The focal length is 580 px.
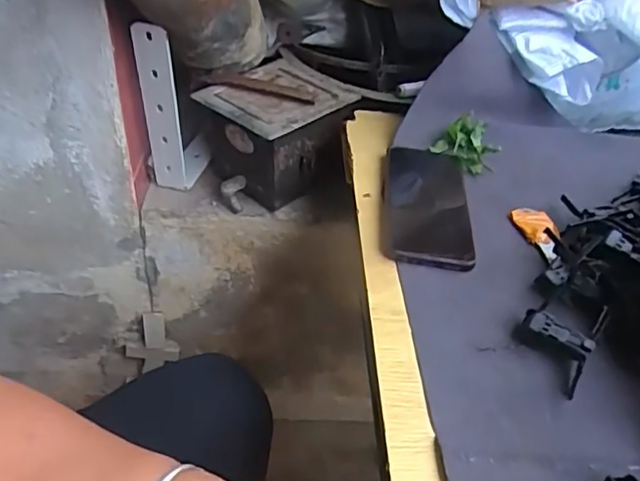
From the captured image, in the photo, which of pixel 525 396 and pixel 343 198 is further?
pixel 343 198

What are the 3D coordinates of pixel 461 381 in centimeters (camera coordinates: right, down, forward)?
(9.7, 9.7, 40.0)

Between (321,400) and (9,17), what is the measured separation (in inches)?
25.20

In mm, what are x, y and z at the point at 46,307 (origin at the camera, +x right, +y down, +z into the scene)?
(-348, 86, 743)

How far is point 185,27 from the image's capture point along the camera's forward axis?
1.785 feet

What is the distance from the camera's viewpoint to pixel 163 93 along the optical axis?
1.989 ft

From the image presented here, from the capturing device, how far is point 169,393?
490 millimetres

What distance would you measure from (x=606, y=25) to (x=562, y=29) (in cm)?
4.9

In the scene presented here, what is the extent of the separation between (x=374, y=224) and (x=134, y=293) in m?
0.36

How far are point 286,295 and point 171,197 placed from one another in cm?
18.9

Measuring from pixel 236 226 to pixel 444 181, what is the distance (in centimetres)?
29.0

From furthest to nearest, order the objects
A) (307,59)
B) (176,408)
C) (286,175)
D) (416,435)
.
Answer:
(307,59) → (286,175) → (176,408) → (416,435)

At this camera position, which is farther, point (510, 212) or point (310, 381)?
point (310, 381)

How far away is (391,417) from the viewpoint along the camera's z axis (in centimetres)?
37.8

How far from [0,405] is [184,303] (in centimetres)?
44.8

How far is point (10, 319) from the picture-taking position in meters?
0.75

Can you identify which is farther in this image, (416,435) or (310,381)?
(310,381)

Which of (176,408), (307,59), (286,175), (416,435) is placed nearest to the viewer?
(416,435)

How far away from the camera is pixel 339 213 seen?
0.67 metres

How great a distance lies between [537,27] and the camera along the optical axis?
67.1 cm

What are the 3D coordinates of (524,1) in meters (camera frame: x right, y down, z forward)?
(0.219, -0.256, 0.627)

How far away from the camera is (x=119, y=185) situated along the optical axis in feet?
2.07

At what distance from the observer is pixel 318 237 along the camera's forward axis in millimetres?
680
